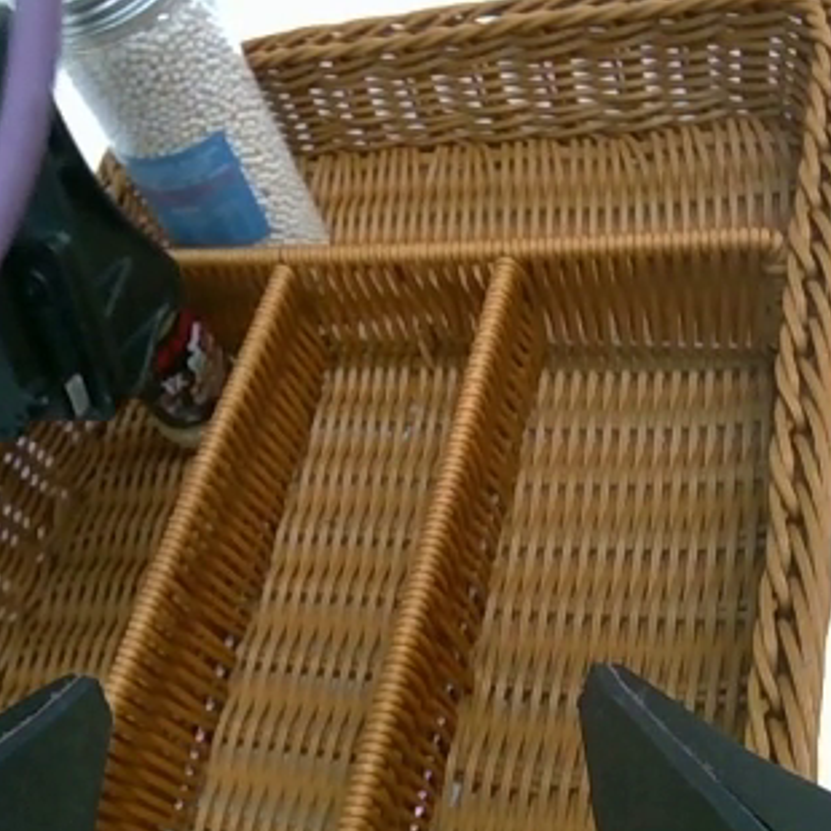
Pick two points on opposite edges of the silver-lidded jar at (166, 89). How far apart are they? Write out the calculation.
Real span: about 5.4 cm
Edges: (99, 122), (239, 54)
Span in pixels = sqrt((239 - 99)^2 + (122 - 54)^2) = 156 px
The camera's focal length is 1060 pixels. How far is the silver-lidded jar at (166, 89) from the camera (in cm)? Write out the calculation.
Depth = focal length * real span / span in pixels = 1060 * 5.4 / 156 = 36.7 cm
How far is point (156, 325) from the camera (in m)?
0.323
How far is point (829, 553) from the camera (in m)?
0.260
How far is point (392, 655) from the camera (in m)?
0.284
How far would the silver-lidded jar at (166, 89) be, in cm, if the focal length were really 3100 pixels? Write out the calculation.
Depth = focal length * real span / span in pixels = 3100 * 5.4 / 156 = 107.3 cm
